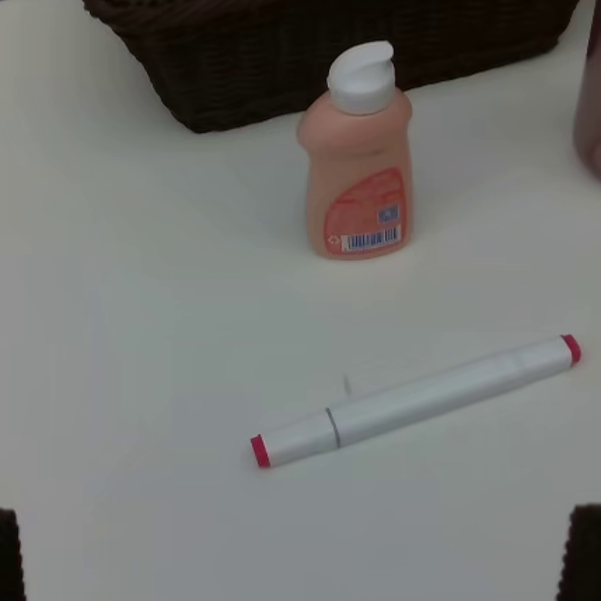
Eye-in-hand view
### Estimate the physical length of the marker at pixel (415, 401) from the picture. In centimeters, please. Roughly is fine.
roughly 16 cm

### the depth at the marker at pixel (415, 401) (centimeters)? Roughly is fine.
roughly 38 cm

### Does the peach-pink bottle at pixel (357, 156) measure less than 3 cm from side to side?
no

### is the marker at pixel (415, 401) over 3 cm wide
no

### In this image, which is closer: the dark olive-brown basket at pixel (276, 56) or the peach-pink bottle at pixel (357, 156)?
the peach-pink bottle

